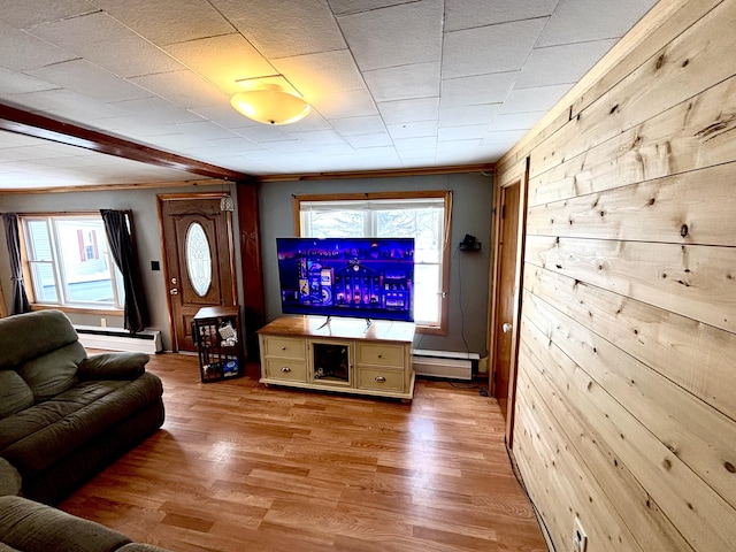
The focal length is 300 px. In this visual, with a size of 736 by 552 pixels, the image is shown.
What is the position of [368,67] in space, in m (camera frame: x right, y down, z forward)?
(0.00, -0.85, 1.25)

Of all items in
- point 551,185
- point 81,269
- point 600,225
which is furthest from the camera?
point 81,269

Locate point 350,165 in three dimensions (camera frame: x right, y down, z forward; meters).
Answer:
(-0.18, -1.11, 3.06)

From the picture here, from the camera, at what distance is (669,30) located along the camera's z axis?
84cm

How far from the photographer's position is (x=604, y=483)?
1105 millimetres

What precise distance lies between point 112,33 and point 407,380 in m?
2.93

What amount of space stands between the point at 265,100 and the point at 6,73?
1052 mm

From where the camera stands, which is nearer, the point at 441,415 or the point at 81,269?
the point at 441,415

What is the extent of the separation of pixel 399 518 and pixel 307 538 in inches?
20.8

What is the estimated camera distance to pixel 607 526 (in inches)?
42.6

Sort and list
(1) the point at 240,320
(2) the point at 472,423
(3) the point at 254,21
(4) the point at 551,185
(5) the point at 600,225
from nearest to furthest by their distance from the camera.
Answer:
(3) the point at 254,21 → (5) the point at 600,225 → (4) the point at 551,185 → (2) the point at 472,423 → (1) the point at 240,320

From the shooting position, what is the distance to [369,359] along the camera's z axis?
9.87ft

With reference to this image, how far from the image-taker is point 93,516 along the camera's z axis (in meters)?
1.82

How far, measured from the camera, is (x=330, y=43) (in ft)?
3.54

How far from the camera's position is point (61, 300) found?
4.76 meters

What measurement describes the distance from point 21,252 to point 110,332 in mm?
1929

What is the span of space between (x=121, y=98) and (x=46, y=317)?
2.27 m

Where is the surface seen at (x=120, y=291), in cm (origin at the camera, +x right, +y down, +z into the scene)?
(-362, 23, 446)

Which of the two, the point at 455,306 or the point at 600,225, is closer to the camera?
the point at 600,225

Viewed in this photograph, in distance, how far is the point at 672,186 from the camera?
812mm

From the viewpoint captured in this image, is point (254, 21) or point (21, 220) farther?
point (21, 220)

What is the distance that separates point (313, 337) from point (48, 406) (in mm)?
1967

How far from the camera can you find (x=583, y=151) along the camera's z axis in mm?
1311
